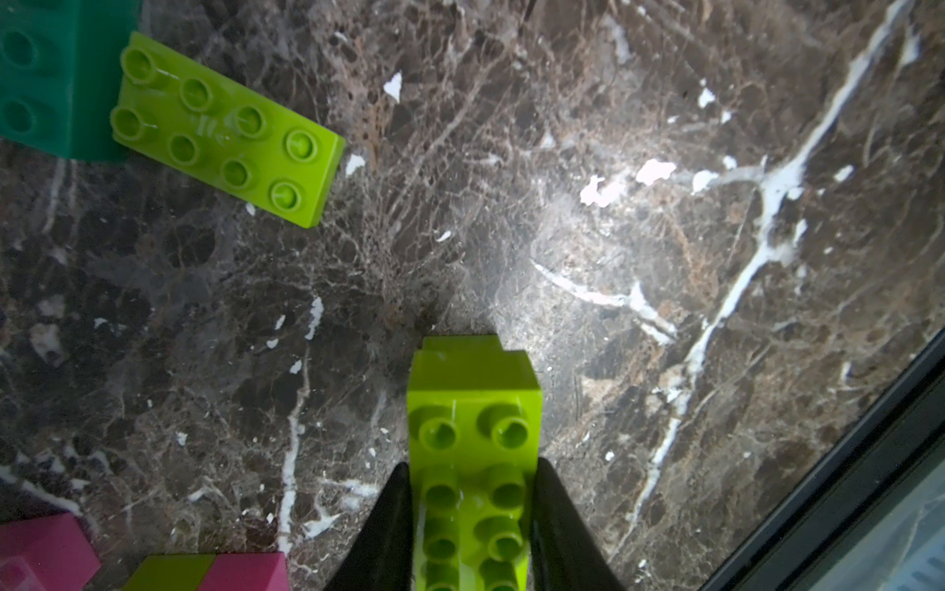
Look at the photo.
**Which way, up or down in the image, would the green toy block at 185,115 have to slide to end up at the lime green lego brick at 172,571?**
down

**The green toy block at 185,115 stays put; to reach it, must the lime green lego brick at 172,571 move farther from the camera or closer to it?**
closer

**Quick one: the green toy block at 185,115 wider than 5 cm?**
nope

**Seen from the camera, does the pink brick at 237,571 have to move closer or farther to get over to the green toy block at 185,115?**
closer

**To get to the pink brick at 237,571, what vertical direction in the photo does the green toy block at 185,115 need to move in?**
down

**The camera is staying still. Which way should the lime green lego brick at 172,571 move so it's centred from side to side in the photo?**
right

